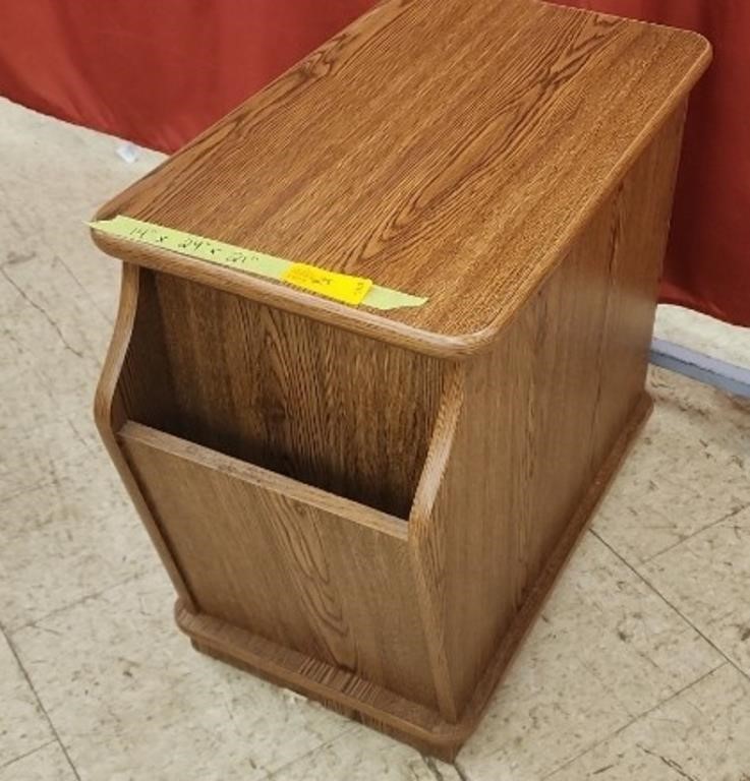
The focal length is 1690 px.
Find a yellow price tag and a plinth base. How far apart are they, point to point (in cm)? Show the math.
Yellow price tag: at (328, 283), depth ≈ 149.8 cm
Plinth base: at (379, 699), depth ≈ 181.1 cm
Gap in the image plane ≈ 42.9 cm
Depth gap = 181.1 - 149.8 = 31.3 cm
Distance = √(gap in the image plane² + depth gap²) = √(42.9² + 31.3²) = 53.1 cm
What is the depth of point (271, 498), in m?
1.599
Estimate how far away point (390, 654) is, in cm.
174.3
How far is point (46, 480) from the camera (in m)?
2.176
